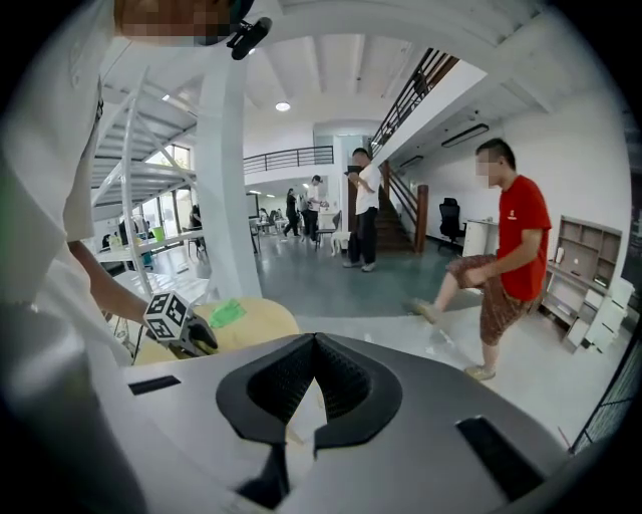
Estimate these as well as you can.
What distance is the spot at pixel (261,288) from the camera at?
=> 5.6 feet
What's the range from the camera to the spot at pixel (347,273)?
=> 6.6 feet
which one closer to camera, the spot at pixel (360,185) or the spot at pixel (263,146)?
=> the spot at pixel (360,185)
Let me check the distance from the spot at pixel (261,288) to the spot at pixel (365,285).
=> 4.0 feet
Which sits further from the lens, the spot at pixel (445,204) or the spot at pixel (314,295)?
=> the spot at pixel (445,204)
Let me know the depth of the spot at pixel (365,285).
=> 5.4 feet
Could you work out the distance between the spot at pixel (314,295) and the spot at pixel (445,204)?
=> 12.1 feet
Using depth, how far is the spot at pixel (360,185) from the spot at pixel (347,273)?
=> 3.8 feet
